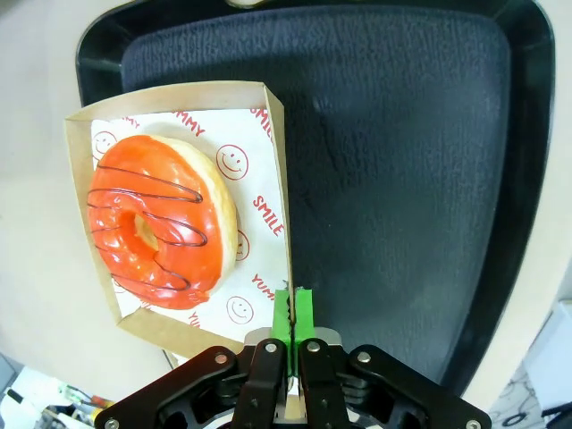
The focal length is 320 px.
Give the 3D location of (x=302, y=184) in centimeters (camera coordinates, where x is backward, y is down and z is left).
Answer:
(-20.2, -2.4, -1.0)

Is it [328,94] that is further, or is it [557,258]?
[557,258]

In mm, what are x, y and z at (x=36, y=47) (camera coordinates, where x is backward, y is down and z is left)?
(-179, -143, 206)

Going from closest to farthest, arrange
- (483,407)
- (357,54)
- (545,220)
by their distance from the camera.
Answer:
(357,54), (545,220), (483,407)

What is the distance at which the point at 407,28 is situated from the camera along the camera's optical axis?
0.150 meters

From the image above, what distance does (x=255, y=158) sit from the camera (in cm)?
14.5

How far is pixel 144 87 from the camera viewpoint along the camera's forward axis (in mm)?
185

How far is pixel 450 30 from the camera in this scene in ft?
0.479

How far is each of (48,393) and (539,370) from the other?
7.117 feet

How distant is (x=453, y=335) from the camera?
249 millimetres

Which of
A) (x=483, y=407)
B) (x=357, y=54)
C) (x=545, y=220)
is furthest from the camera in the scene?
(x=483, y=407)

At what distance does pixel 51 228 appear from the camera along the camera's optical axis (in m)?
0.263

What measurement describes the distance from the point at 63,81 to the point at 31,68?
0.046 metres

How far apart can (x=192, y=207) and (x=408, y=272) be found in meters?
0.161

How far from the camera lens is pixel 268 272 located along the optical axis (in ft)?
0.542

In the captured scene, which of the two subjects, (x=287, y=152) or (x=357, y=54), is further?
(x=287, y=152)

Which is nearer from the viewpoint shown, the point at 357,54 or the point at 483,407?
the point at 357,54

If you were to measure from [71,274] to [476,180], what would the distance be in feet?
1.234

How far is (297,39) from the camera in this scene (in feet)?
0.533

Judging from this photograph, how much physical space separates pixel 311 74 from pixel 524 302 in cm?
26.0

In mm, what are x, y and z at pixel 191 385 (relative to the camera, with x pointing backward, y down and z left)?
(-84, 48, 28)

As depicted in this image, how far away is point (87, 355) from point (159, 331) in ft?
0.924

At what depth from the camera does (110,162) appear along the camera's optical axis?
0.458 ft
